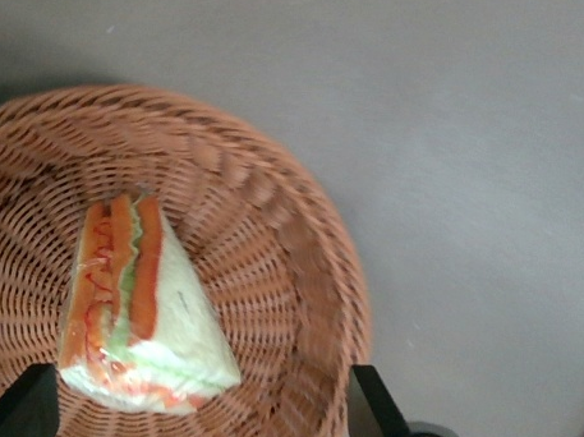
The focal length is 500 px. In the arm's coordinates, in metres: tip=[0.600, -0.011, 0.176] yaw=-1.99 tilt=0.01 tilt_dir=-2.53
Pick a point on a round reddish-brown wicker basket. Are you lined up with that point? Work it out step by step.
Round reddish-brown wicker basket: pixel (266, 222)
Where the gripper would land: (220, 255)
Offset right in the image ≈ 0.030 m
Offset up in the image ≈ 0.020 m
Image right, in the arm's axes = (cos(yaw), sin(yaw)) = (cos(-1.99), sin(-1.99)) = (-0.407, -0.913)
Image up, in the arm's axes = (-sin(yaw), cos(yaw)) = (0.913, -0.407)
Move = offset right × image right + offset up × image up = 0.030 × (-0.407, -0.913) + 0.020 × (0.913, -0.407) = (0.006, -0.036) m
New position = tip + move = (0.600, -0.011) + (0.006, -0.036) = (0.606, -0.047) m
Length of the move = √(0.006² + (-0.036)²) = 0.036 m
Lined up (within 0.02 m)? 0.036 ≥ 0.02, so no
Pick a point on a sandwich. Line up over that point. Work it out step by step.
Sandwich: pixel (145, 311)
Where the gripper would land: (220, 255)
Offset right in the image ≈ -0.029 m
Offset up in the image ≈ 0.001 m
Image right, in the arm's axes = (cos(yaw), sin(yaw)) = (cos(-1.99), sin(-1.99)) = (-0.407, -0.913)
Image up, in the arm's axes = (-sin(yaw), cos(yaw)) = (0.913, -0.407)
Move = offset right × image right + offset up × image up = -0.029 × (-0.407, -0.913) + 0.001 × (0.913, -0.407) = (0.013, 0.026) m
New position = tip + move = (0.600, -0.011) + (0.013, 0.026) = (0.613, 0.015) m
Length of the move = √(0.013² + 0.026²) = 0.029 m
Lined up before the move (within 0.02 m)? 0.029 ≥ 0.02, so no
